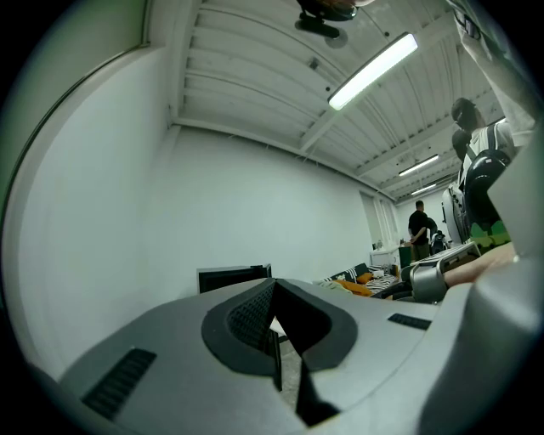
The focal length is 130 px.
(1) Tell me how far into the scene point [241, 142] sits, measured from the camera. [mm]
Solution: About 1746 mm.
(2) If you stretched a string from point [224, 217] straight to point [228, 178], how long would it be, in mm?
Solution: About 491 mm.
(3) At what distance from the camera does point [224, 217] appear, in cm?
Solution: About 135.7 cm.
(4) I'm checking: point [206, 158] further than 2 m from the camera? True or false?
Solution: False.
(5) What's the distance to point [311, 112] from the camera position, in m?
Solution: About 1.506 m.
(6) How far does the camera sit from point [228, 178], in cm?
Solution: About 149.6 cm.
